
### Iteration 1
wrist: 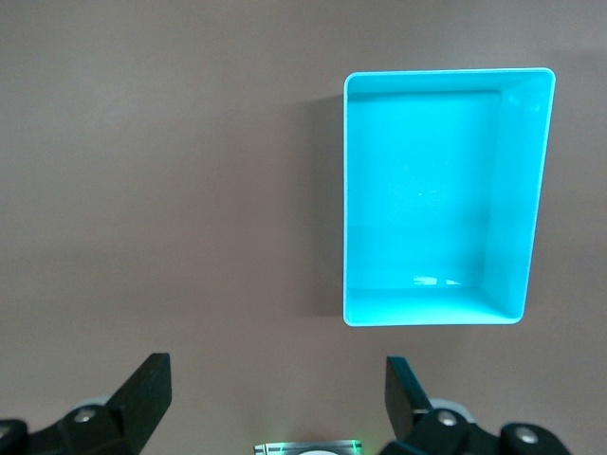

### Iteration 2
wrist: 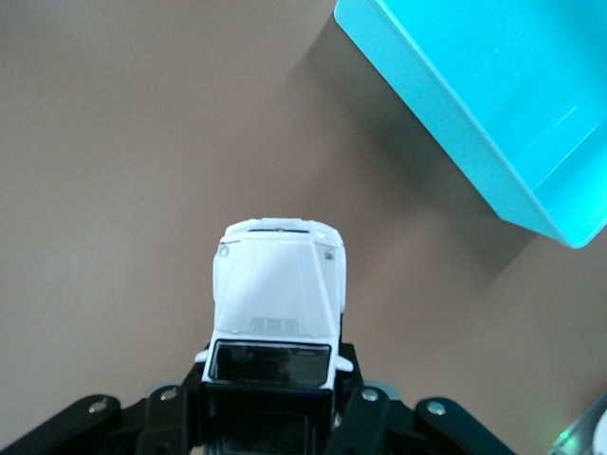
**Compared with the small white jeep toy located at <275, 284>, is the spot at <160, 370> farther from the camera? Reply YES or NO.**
YES

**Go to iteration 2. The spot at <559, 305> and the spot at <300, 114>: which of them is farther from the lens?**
spot at <559, 305>

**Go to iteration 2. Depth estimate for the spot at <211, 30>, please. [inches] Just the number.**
13.7

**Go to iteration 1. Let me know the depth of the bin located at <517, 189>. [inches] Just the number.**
19.3

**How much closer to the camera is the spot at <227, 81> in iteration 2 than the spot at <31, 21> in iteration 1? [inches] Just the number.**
5.8

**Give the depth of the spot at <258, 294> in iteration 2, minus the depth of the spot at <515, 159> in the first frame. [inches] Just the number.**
-14.0

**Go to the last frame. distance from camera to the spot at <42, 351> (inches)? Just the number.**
14.8

